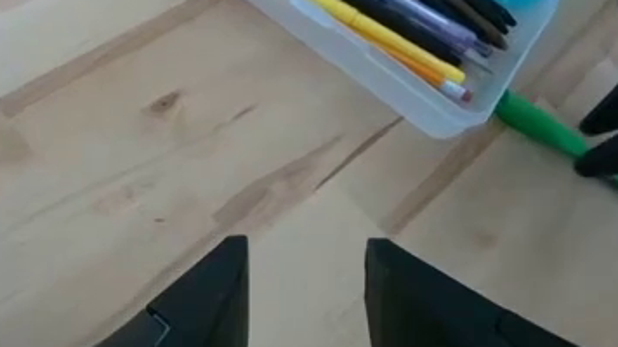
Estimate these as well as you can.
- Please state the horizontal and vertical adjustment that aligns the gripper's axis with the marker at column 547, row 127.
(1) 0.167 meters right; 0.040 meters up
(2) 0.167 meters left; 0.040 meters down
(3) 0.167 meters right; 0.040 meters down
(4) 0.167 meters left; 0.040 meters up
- 3
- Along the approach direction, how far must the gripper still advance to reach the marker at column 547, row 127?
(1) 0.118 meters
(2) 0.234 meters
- 2
